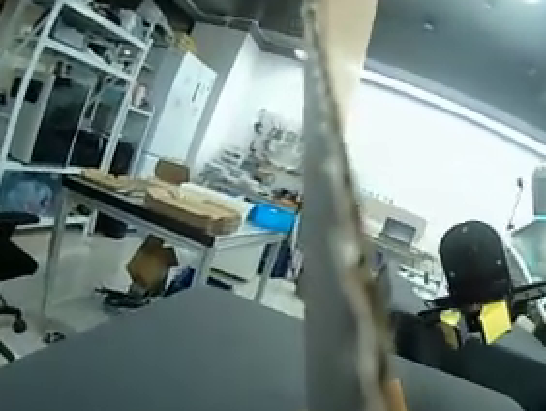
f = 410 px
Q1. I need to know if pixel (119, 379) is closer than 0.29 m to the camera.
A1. no

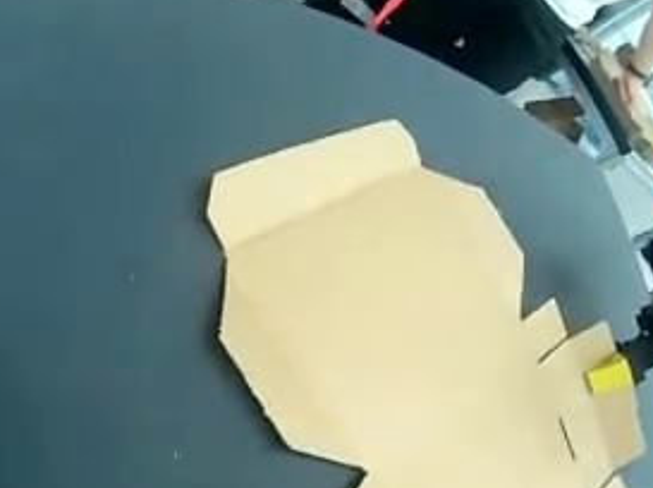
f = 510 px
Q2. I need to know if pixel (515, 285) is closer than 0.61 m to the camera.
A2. yes

